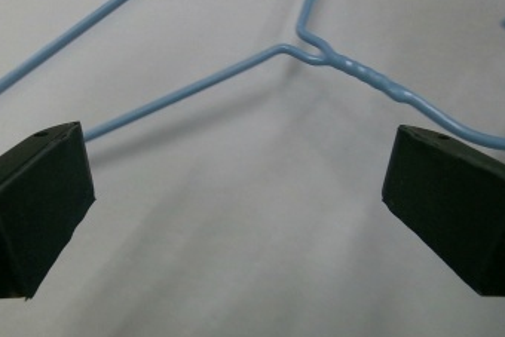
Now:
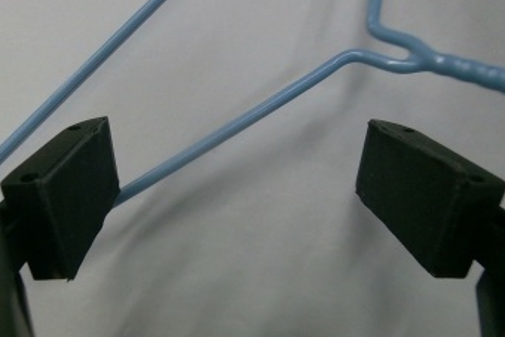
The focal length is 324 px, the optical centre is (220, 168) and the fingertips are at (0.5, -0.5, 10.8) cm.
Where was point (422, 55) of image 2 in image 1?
[327, 54]
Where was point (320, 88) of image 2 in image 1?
[262, 69]
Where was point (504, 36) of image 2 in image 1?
[405, 45]
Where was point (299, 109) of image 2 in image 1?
[246, 82]
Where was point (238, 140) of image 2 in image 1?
[195, 101]
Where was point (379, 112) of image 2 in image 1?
[309, 91]
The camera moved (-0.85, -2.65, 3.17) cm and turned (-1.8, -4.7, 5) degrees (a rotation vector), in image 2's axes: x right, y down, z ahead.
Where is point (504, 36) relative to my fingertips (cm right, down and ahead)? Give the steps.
Match in image 1: (405, 45)
Lens distortion: small
Corrected for the turn = (405, 45) rotated by (1.8, 4.7, -5) degrees = (432, 8)
Parallax in x = 432 - 504 = -72 px
Pixels from centre = 432 - 220 = 212 px
Depth = (focal length × move right - pixels from centre × move ahead) / parallax = (324 × (-0.85) - 212 × 3.17) / (-72) = (-275.4 - 672.04) / (-72) = -947.44 / (-72) = 13.2 cm
Right of the camera = (x - centre x) × depth / focal length = (504 - 220) × 13.2 / 324 = 11.6 cm
Down from the camera = (y - centre y) × depth / focal length = (36 - 168) × 13.2 / 324 = -5.4 cm
Offset = (right, down, depth) - fingertips = (11.6, -5.4, 13.2) - (0.5, -0.5, 10.8) = (11.1, -4.9, 2.4) cm
Between the fingers? no
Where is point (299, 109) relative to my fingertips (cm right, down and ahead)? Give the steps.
Match in image 1: (246, 82)
Lens distortion: small
Corrected for the turn = (246, 82) rotated by (1.8, 4.7, -5) degrees = (265, 67)
Parallax in y = 67 - 109 = -42 px
Pixels from centre = 67 - 168 = -101 px
Depth = (focal length × move down - pixels from centre × move ahead) / parallax = (324 × (-2.65) - (-101) × 3.17) / (-42) = (-858.6 - (-320.17)) / (-42) = -538.43 / (-42) = 12.8 cm
Right of the camera = (x - centre x) × depth / focal length = (299 - 220) × 12.8 / 324 = 3.1 cm
Down from the camera = (y - centre y) × depth / focal length = (109 - 168) × 12.8 / 324 = -2.3 cm
Offset = (right, down, depth) - fingertips = (3.1, -2.3, 12.8) - (0.5, -0.5, 10.8) = (2.6, -1.8, 2.0) cm
Between the fingers? no
